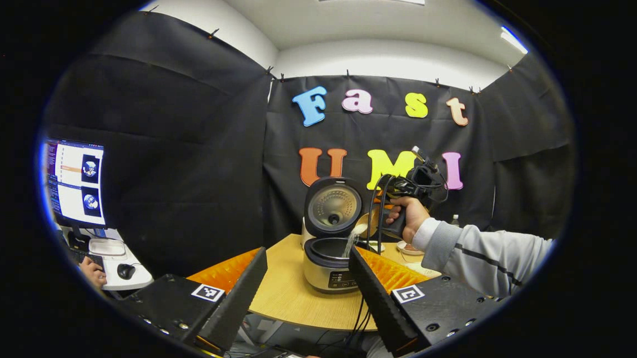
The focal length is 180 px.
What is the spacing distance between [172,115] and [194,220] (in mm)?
627

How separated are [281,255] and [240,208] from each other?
18.40 inches

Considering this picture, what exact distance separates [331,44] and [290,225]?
7.974 feet

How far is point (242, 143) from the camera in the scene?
3.363 ft

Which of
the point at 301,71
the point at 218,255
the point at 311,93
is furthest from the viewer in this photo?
the point at 301,71

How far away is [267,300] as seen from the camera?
377 millimetres

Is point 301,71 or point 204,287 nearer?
point 204,287

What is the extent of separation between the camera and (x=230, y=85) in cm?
87.2

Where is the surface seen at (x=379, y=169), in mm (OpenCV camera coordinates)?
(389, -71, 1090)

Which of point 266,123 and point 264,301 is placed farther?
point 266,123

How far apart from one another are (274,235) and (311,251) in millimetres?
753

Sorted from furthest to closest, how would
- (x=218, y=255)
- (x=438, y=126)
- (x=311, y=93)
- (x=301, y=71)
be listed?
(x=301, y=71) → (x=311, y=93) → (x=438, y=126) → (x=218, y=255)

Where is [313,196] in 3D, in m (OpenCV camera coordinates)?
(-0.017, 0.068, 0.611)

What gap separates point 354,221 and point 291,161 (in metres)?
0.700

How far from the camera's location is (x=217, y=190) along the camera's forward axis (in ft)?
2.892

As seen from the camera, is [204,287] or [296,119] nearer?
[204,287]

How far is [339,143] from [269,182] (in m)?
0.569

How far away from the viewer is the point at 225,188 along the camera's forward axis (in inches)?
36.59

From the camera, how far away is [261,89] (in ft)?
3.670

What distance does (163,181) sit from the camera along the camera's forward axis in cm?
59.4

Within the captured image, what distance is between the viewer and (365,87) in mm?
1160

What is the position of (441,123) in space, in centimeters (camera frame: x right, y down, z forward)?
(89.0, -44.5, 98.8)

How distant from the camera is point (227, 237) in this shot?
920 millimetres
